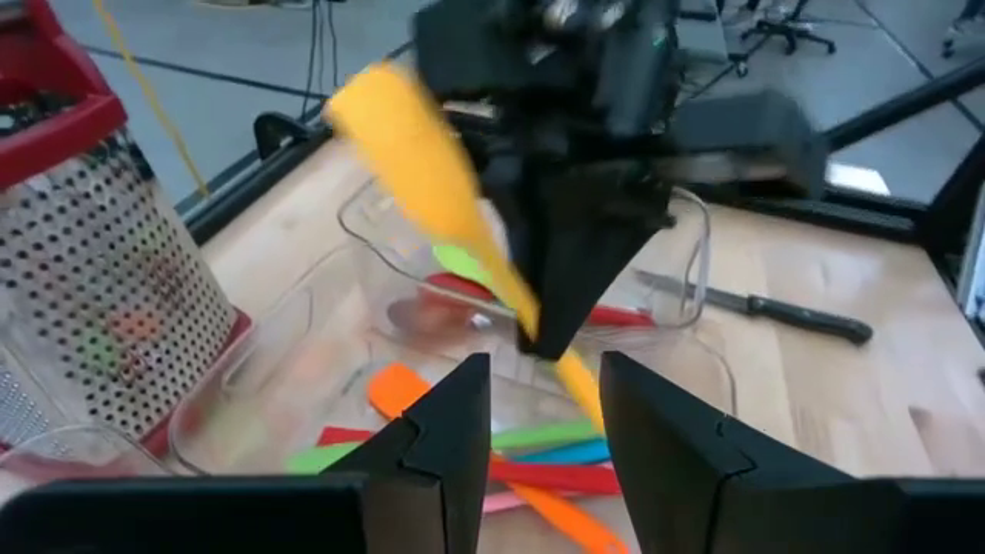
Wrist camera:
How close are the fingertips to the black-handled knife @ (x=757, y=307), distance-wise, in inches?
16.4in, roughly.
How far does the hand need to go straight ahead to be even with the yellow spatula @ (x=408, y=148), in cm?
Roughly 5.6cm.
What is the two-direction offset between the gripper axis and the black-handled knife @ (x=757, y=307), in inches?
It's 9.0in right and 4.8in down in the gripper's frame.
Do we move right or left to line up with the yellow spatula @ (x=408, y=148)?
From what I can see, left.
